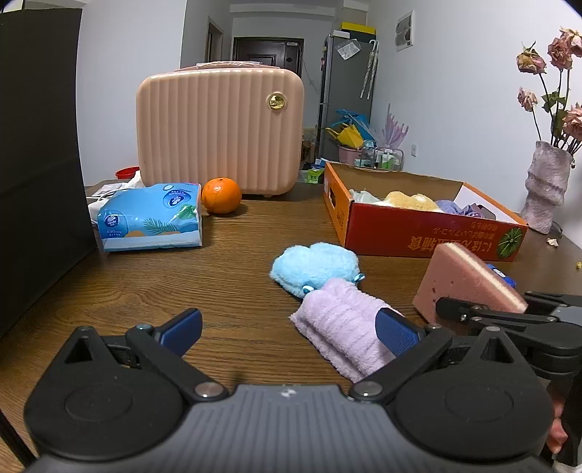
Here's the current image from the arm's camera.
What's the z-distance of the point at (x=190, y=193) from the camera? 33.5 centimetres
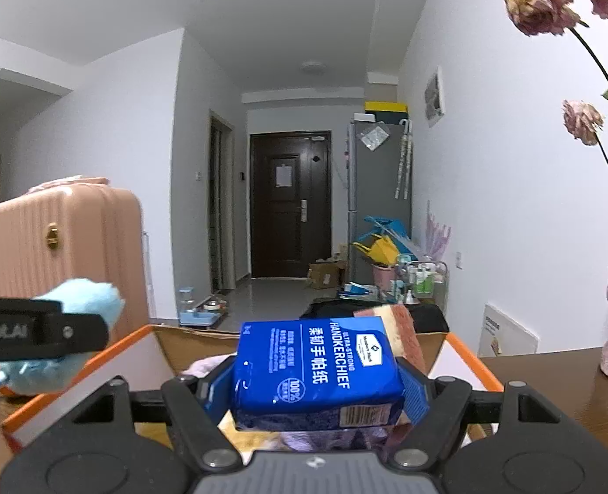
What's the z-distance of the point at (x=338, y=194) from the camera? 456.4 centimetres
